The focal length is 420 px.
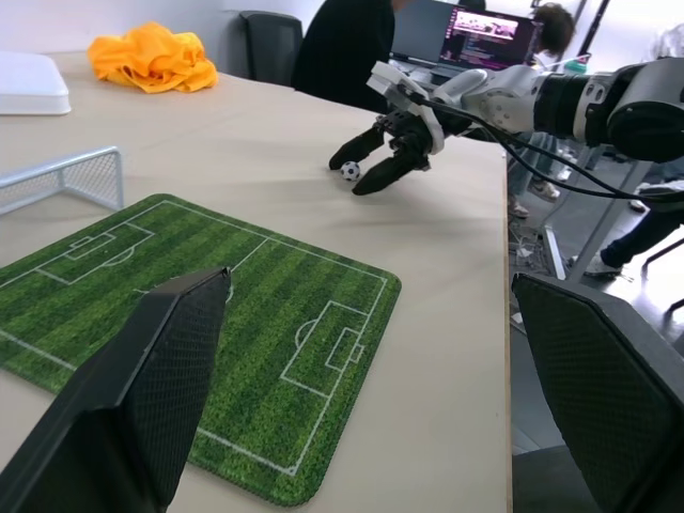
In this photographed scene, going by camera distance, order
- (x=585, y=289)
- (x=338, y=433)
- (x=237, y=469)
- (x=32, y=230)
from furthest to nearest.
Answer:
1. (x=32, y=230)
2. (x=338, y=433)
3. (x=237, y=469)
4. (x=585, y=289)

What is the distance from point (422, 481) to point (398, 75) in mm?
375

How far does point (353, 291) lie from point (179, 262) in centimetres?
12.9

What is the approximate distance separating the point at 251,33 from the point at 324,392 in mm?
1218

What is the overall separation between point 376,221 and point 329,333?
0.175m

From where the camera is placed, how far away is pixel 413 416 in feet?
0.742

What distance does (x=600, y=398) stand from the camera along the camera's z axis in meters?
0.069

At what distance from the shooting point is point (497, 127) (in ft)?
1.461

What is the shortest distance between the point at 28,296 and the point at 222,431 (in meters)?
0.155

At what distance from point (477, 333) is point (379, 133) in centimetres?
27.8

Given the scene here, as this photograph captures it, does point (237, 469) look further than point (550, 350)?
Yes

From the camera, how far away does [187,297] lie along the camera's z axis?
0.076 m

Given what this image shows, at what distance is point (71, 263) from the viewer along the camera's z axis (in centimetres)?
28.4

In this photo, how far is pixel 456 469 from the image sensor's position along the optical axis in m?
0.202

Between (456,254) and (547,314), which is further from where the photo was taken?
(456,254)

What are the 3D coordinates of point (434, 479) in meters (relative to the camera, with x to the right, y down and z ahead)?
(0.043, 0.104, 0.196)

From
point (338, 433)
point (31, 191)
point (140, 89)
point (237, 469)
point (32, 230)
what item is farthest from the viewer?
point (140, 89)

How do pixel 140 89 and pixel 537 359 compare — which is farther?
pixel 140 89

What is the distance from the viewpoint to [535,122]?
0.417 meters

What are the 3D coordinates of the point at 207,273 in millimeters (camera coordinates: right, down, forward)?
(-30, 3, 94)

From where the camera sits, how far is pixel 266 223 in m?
0.380

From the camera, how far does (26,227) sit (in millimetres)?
316

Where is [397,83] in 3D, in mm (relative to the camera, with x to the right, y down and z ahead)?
(56, -177, 428)
